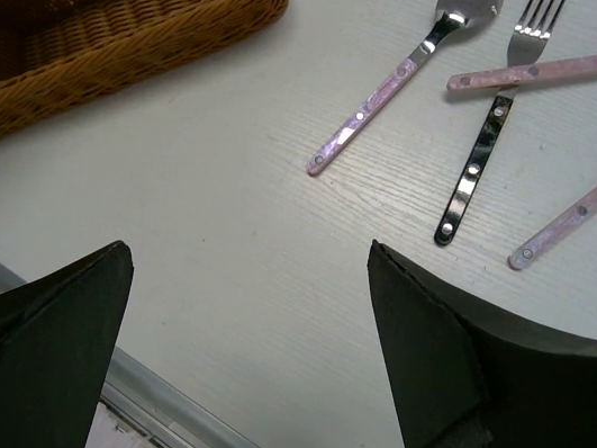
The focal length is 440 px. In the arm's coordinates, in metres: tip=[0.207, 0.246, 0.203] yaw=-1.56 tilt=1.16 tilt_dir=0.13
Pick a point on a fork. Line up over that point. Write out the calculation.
Fork: at (531, 34)
Where the gripper would land: (322, 289)
Error right in the image ≈ 0.162 m
Error up in the image ≈ 0.187 m
Image right, in the arm's axes = (cos(yaw), sin(yaw)) = (cos(-1.56), sin(-1.56)) = (0.011, -1.000)
Image up, in the arm's axes = (-sin(yaw), cos(yaw)) = (1.000, 0.011)
Move = error right * image right + error up * image up = 0.162 * (0.011, -1.000) + 0.187 * (1.000, 0.011) = (0.189, -0.160) m
New position = tip + move = (0.207, 0.246) + (0.189, -0.160) = (0.396, 0.086) m
Distance to move = sqrt(0.189^2 + (-0.160)^2) = 0.248 m
Lined up already (within 0.02 m)? 0.248 >= 0.02, so no
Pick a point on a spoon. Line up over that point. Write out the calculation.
Spoon: at (471, 1)
Where the gripper would land: (322, 289)
Error right in the image ≈ 0.122 m
Error up in the image ≈ 0.218 m
Image right, in the arm's axes = (cos(yaw), sin(yaw)) = (cos(-1.56), sin(-1.56)) = (0.011, -1.000)
Image up, in the arm's axes = (-sin(yaw), cos(yaw)) = (1.000, 0.011)
Move = error right * image right + error up * image up = 0.122 * (0.011, -1.000) + 0.218 * (1.000, 0.011) = (0.219, -0.120) m
New position = tip + move = (0.207, 0.246) + (0.219, -0.120) = (0.426, 0.126) m
Distance to move = sqrt(0.219^2 + (-0.120)^2) = 0.250 m
Lined up already (within 0.02 m)? 0.250 >= 0.02, so no
